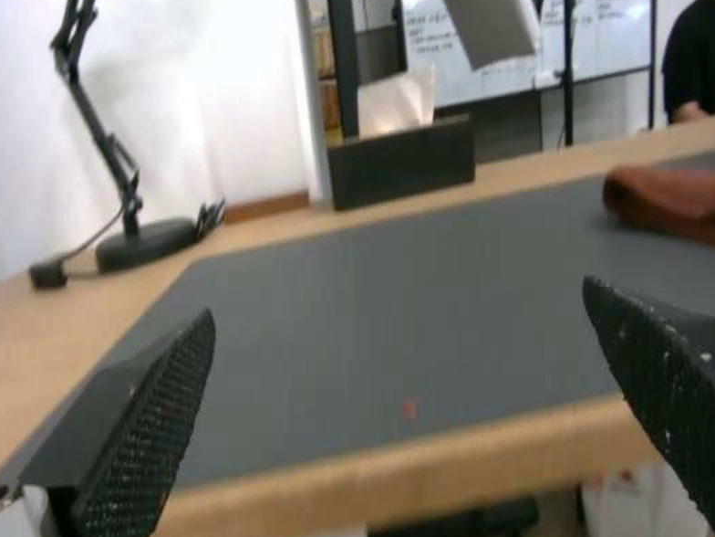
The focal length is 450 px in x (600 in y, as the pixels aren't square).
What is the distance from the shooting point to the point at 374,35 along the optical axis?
2.551 meters

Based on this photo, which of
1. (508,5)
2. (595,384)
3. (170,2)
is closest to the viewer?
(595,384)

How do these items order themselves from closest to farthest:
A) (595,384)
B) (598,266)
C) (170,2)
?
1. (595,384)
2. (598,266)
3. (170,2)

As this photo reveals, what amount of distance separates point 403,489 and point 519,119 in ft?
9.138

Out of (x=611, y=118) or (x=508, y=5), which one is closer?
(x=508, y=5)

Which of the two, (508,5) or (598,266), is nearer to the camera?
(598,266)

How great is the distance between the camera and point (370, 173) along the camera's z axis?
0.678m

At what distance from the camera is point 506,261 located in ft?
1.343

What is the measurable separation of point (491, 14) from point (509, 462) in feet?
3.358

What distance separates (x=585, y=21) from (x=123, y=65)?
8.359ft

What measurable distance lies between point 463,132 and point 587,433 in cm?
53.2

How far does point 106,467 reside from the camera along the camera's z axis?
2.64 inches

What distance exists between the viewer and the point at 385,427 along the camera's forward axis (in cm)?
23.9

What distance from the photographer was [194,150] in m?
0.832

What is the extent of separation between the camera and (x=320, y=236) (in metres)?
0.589

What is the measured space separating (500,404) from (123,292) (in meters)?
0.459

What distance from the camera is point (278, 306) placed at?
16.07 inches

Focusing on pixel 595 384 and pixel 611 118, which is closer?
pixel 595 384

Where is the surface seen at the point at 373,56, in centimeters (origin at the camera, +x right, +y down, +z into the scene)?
(9.5, -92.3, 258.2)

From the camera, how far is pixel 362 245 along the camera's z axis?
20.76 inches

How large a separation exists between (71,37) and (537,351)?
760mm

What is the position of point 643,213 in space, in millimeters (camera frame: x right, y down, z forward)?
(259, -37, 399)

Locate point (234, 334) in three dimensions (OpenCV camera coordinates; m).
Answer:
(-0.101, 0.041, 0.369)
